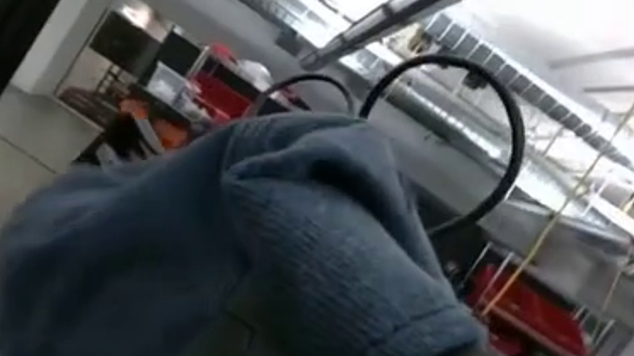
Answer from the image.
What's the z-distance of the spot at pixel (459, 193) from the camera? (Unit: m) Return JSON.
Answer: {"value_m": 5.18}
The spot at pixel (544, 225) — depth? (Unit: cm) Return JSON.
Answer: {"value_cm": 513}
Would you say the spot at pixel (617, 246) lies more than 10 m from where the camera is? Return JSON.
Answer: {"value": false}
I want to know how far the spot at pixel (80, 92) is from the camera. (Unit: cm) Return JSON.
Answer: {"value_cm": 504}
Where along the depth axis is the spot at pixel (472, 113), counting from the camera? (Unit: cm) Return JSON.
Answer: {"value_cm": 497}
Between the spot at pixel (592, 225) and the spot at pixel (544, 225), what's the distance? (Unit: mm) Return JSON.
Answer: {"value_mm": 379}
